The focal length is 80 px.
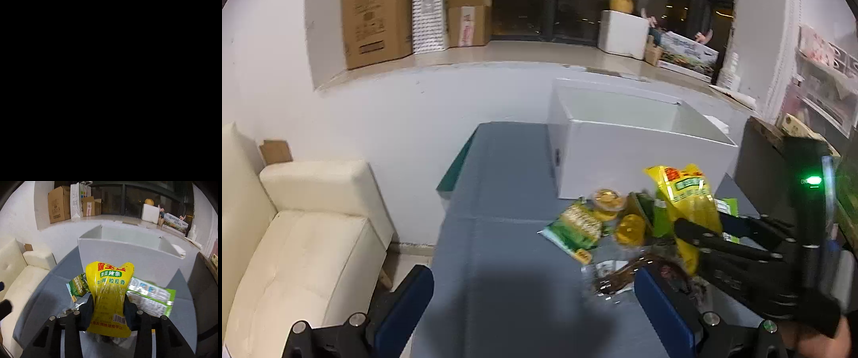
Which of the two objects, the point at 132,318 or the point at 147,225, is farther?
the point at 147,225

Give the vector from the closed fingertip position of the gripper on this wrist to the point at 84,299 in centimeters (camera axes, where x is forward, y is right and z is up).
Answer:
(7.6, -6.1, -2.6)

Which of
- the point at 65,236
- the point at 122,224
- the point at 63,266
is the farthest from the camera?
the point at 65,236

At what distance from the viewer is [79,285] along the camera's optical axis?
0.207m

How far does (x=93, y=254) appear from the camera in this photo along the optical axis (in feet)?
0.697

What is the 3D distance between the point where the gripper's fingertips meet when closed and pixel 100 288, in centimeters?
2.5

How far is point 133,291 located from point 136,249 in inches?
3.69

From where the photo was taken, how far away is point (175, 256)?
0.151 m

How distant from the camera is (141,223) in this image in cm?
41.9

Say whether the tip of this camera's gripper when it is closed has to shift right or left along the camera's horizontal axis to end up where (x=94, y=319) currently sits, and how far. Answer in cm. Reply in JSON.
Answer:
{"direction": "left", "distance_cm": 1.8}

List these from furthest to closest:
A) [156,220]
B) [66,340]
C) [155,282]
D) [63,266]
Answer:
[156,220] > [63,266] > [155,282] > [66,340]

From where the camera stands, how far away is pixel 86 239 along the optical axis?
18.7cm

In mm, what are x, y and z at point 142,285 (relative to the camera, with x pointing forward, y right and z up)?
(173, 78, -23)

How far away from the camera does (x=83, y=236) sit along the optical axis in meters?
0.218

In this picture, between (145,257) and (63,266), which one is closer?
(145,257)

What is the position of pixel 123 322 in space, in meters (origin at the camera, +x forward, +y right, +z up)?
(0.093, 0.020, -0.061)

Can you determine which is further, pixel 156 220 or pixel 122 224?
pixel 156 220

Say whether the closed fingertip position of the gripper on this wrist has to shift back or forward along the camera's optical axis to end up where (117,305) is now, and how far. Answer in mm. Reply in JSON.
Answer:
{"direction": "back", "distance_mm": 28}

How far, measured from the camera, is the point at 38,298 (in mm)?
189

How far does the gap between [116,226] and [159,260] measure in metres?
0.251

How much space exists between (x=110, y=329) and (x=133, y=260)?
0.525ft

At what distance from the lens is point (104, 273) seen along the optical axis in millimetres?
125

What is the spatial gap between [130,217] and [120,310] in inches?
39.88

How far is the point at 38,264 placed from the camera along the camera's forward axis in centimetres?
66.8

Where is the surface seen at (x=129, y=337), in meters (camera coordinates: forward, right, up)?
(0.137, 0.047, -0.134)

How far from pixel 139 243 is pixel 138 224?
0.141 metres
